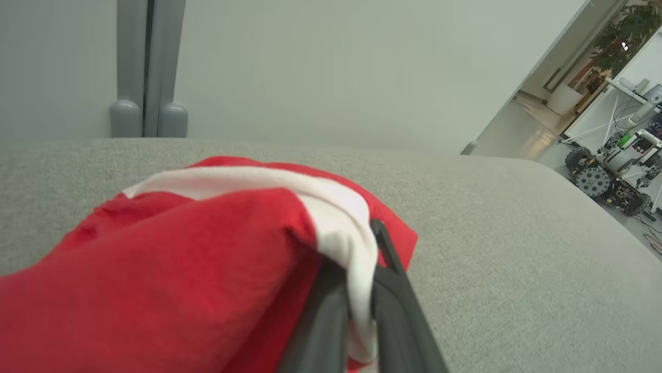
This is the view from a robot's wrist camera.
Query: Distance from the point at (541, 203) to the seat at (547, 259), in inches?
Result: 6.4 in.
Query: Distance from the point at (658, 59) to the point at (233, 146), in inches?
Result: 154.1 in.
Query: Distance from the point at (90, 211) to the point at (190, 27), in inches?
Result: 14.5 in.
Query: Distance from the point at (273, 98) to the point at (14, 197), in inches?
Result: 18.2 in.
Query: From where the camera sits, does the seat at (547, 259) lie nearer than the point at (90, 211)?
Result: No.
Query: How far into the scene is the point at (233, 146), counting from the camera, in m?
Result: 0.304 m.
